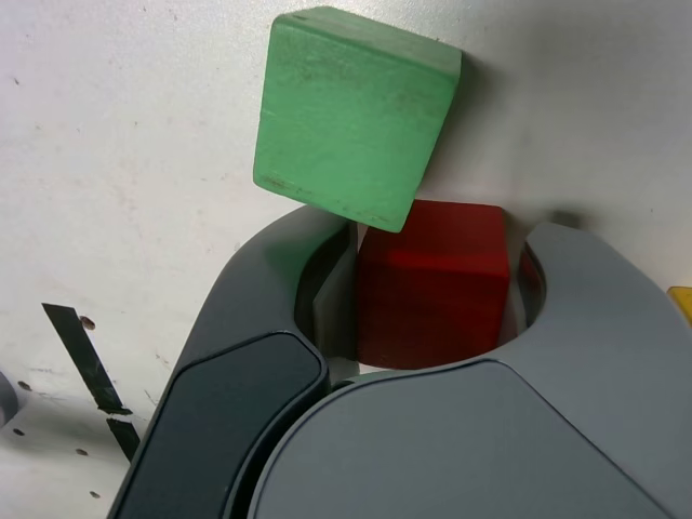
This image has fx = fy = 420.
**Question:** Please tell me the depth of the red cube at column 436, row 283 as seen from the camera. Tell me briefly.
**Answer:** 109 mm or so.

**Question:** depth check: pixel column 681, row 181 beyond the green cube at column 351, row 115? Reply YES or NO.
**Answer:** YES

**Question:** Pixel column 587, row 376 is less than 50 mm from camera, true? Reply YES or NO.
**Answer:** NO

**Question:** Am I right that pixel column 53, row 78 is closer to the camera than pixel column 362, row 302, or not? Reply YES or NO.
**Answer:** NO

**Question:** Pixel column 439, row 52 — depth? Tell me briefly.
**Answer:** Depth: 98 mm.

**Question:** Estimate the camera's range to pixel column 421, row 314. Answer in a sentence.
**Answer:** It's roughly 114 mm from the lens.

